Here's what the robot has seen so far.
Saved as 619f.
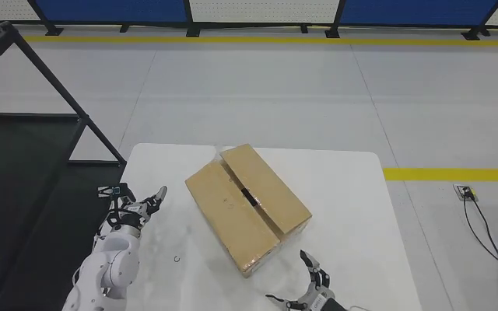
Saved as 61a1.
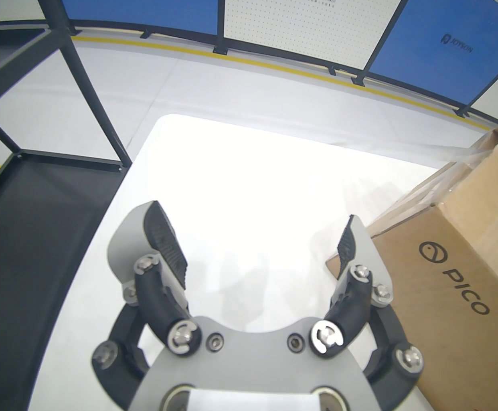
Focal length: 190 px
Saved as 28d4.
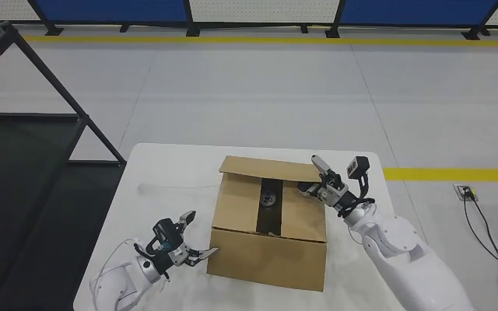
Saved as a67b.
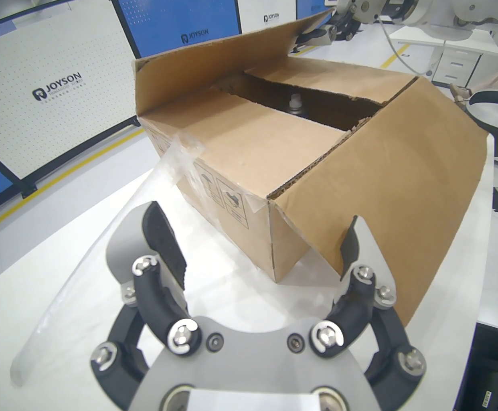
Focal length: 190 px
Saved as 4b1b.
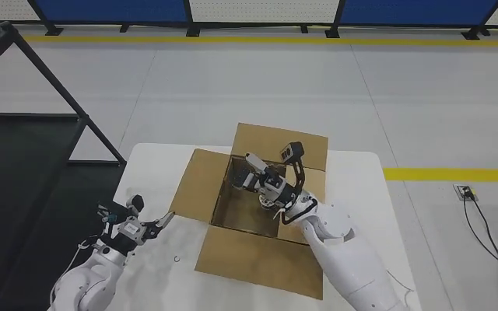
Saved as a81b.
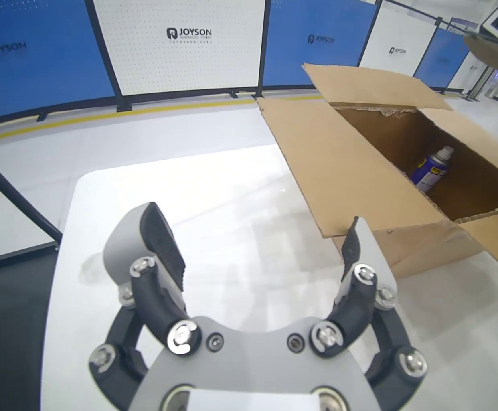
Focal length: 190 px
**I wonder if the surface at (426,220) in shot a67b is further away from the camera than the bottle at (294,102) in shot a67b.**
no

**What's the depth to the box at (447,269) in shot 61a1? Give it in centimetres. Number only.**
12.3

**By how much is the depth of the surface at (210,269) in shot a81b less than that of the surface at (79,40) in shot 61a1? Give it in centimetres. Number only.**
136.5

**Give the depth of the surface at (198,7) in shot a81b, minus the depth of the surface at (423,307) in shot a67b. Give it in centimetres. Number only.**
137.4

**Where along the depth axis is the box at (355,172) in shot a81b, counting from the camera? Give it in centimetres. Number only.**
18.6

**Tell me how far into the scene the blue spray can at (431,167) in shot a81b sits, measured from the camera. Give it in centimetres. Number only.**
32.0

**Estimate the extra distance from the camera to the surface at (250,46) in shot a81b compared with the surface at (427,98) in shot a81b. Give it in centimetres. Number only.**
159.1

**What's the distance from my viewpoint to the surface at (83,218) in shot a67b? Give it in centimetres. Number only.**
37.4

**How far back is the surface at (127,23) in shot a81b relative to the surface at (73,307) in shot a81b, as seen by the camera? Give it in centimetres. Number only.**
126.8

